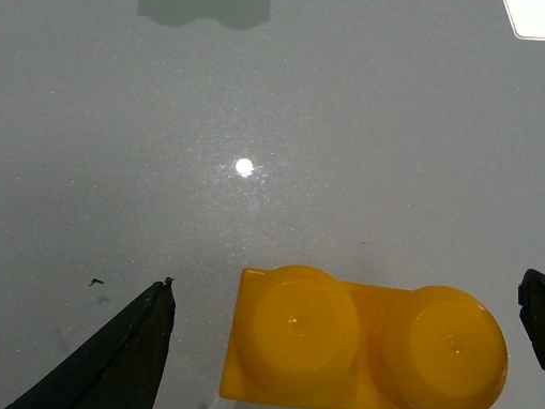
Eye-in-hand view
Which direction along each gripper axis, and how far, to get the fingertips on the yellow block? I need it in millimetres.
Right by 7 mm, down by 7 mm, back by 15 mm

